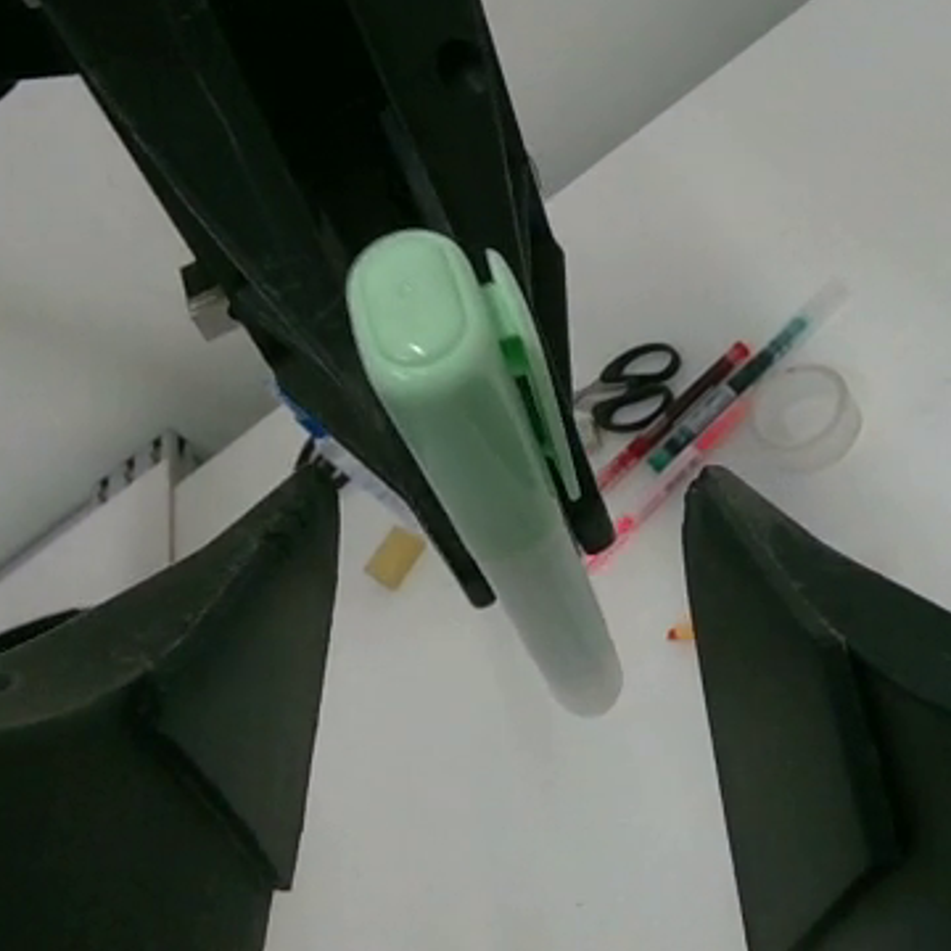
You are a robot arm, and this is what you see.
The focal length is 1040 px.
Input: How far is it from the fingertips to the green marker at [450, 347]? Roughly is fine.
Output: 2 inches
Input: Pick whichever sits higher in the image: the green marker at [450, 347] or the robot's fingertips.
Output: the green marker at [450, 347]
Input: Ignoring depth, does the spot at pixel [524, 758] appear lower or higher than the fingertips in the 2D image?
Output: lower
